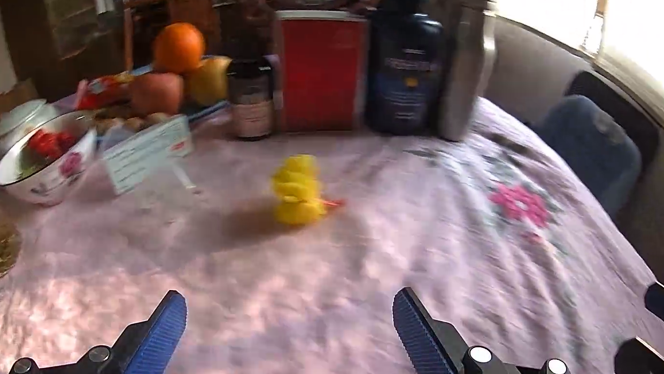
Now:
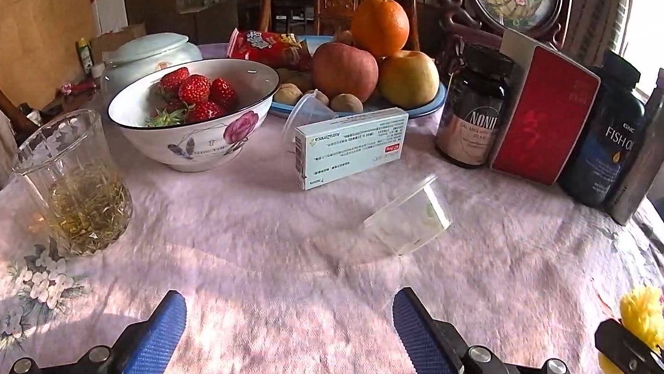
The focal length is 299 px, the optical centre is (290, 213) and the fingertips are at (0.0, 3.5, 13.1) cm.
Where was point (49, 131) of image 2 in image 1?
out of view
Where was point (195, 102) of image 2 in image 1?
[48, 153]
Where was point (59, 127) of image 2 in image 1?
out of view
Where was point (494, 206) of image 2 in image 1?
[269, 163]
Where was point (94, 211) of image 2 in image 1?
out of view
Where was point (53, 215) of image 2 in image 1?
out of view
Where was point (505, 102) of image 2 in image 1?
[270, 76]
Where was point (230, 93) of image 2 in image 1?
[70, 138]
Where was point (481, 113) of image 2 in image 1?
[248, 93]
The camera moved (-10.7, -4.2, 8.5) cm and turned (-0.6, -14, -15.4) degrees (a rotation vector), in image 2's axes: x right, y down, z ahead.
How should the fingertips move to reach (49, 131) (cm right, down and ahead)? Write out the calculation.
In image 1: out of view, so can't triangulate
Depth ≈ 16.1 cm
Right of the camera ≈ -17.7 cm
Down from the camera ≈ -6.0 cm
Offset = (right, down, depth) − fingertips = (-17.7, -6.0, 16.1) − (0.0, 3.5, 13.1) = (-17.7, -9.5, 3.0) cm
Would closing now pinch that exact spot? no
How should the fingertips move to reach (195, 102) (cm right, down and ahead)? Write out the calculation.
In image 1: (48, 153)
Lens distortion: too large to triangulate
Depth ≈ 25.2 cm
Right of the camera ≈ -8.7 cm
Down from the camera ≈ -10.2 cm
Offset = (right, down, depth) − fingertips = (-8.7, -10.2, 25.2) − (0.0, 3.5, 13.1) = (-8.7, -13.7, 12.1) cm
Would closing now pinch that exact spot? no
